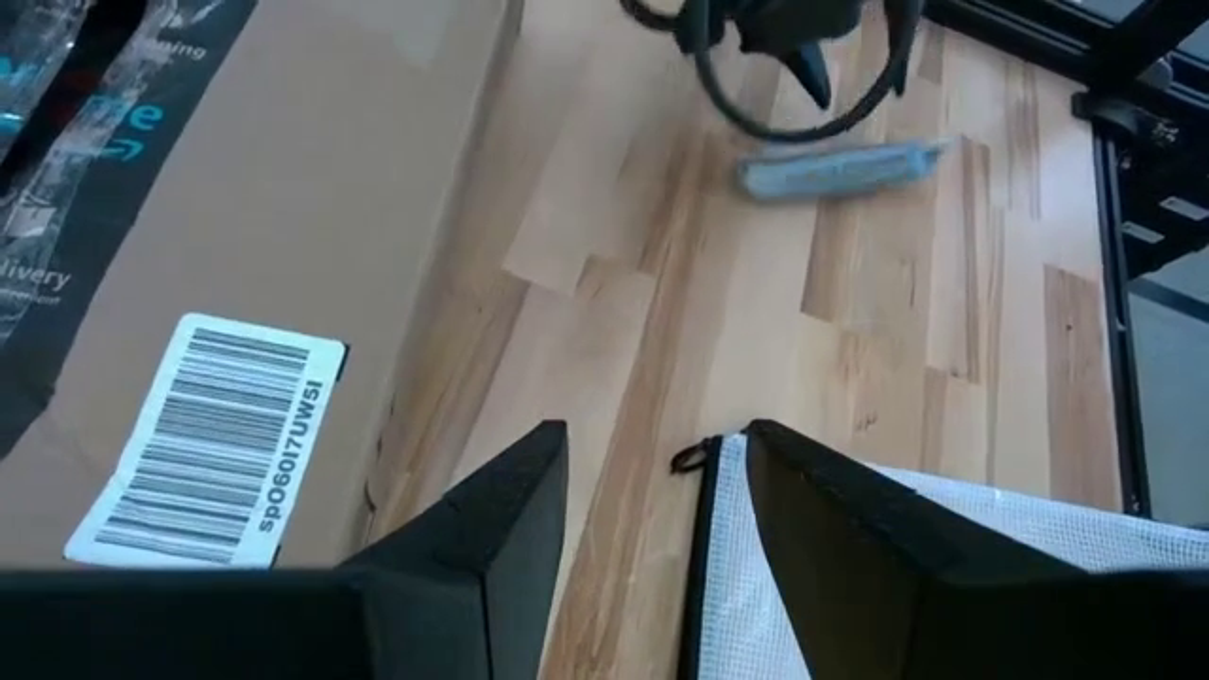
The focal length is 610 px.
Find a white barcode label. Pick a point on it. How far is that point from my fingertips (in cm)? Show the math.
Where the fingertips would meet: at (665, 453), depth ≈ 11.0 cm
White barcode label: at (210, 441), depth ≈ 18.5 cm
Forward = object depth − fingertip depth = 18.5 − 11.0 = 7.5 cm
Right of the fingertips ≈ -13.1 cm
Down from the fingertips ≈ 1.0 cm
Straight-line distance = √(forward² + right² + down²) = √(7.5² + (-13.1)² + 1.0²) = 15.1 cm
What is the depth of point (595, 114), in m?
0.41
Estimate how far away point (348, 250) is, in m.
0.22
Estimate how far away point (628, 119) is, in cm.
41.0
